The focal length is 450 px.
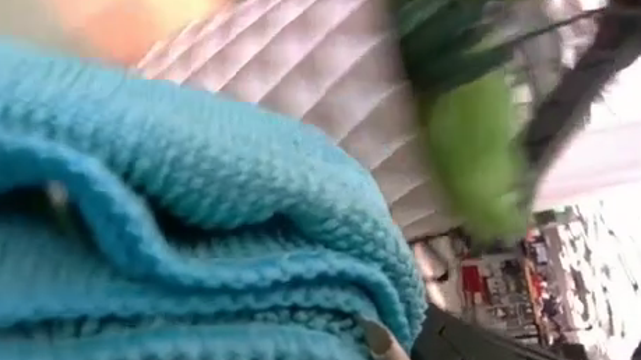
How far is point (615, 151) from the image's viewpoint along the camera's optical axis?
12.276 ft

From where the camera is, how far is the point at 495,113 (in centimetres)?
16.3

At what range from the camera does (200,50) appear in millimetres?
179

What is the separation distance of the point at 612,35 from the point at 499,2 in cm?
39.2

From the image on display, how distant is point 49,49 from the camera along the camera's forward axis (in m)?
0.172

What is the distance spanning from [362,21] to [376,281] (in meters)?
0.104

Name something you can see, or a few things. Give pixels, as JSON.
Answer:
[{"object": "folded teal-blue towel", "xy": [108, 225]}]

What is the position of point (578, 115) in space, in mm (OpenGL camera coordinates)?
(259, 65, -463)

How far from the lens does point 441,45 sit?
6.07 inches

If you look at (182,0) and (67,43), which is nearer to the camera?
(67,43)

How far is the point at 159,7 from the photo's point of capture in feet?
0.784

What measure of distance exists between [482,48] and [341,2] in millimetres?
51

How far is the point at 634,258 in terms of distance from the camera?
403.1 centimetres

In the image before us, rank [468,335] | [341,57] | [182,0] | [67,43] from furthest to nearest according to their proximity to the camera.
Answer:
[182,0] > [67,43] > [341,57] > [468,335]

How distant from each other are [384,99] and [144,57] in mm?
120

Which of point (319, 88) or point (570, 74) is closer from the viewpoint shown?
point (319, 88)

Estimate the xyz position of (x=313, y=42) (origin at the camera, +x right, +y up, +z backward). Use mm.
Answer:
(-3, 46, -153)

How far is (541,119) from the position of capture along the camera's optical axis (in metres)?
0.474
